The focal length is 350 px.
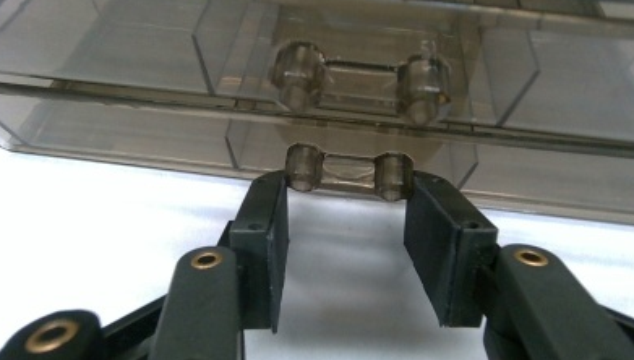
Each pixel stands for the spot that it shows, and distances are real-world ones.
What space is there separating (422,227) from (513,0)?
0.047m

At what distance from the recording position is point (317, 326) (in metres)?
0.096

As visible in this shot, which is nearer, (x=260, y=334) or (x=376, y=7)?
(x=376, y=7)

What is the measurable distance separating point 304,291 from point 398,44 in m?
0.071

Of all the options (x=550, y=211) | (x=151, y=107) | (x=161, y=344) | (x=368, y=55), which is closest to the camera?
(x=161, y=344)

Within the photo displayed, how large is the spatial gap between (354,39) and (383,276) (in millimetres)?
69

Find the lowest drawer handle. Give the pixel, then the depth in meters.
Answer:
[347,174], 0.092 meters

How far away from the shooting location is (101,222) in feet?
0.358

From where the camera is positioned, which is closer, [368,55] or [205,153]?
[368,55]

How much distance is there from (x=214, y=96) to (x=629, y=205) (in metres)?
0.124

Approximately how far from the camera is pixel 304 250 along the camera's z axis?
0.351 feet

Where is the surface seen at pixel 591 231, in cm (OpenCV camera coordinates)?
(8.9, 1.6, 11.3)

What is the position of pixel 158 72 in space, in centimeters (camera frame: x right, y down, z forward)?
(-3.7, -2.5, 8.1)

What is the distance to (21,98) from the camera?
95 millimetres

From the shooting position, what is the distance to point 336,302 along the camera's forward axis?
0.327 ft

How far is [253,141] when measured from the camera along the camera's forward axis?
94 millimetres

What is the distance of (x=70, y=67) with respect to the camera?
8.3 cm

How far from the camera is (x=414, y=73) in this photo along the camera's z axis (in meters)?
0.063
